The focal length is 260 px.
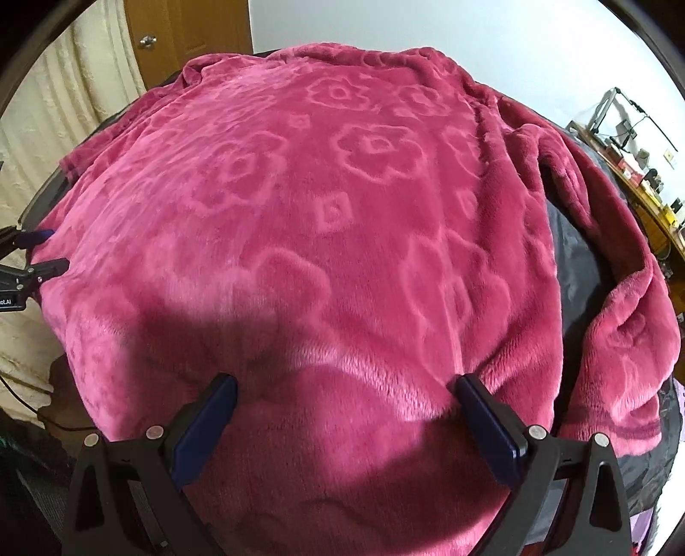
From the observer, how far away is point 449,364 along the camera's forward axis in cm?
10.3

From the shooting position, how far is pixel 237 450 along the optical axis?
87mm

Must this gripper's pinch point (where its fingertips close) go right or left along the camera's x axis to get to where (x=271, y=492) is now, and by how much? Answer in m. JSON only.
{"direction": "left", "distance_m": 0.030}

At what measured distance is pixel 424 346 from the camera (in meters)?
0.10

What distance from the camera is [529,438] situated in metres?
0.06

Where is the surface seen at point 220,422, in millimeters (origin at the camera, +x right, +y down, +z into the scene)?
(-47, 46, 86)

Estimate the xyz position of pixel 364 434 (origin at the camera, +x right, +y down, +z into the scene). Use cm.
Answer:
(0.7, 5.0, 9.1)

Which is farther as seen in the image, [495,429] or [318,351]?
[318,351]

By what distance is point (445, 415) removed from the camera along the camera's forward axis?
9.4 centimetres

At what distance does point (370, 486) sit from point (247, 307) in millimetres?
90

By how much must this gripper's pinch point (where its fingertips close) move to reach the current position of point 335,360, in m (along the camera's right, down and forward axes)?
(-0.005, -0.014, -0.030)

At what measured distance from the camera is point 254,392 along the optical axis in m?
0.10

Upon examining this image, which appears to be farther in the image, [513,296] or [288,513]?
[513,296]

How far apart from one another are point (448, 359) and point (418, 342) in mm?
15

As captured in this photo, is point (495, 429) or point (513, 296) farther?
point (513, 296)

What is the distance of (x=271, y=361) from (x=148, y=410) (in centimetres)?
6.8

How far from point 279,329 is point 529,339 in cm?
11.0

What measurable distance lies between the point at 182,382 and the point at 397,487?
0.331 feet

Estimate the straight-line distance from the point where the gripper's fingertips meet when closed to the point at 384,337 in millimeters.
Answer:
37

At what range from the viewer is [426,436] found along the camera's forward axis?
0.09m

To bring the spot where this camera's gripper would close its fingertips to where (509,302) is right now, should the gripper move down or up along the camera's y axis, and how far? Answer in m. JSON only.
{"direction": "up", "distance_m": 0.036}

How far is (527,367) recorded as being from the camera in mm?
94

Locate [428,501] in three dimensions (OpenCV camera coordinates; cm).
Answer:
(3.2, 7.7, 7.7)

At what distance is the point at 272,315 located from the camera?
0.11m

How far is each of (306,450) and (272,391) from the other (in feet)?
0.09
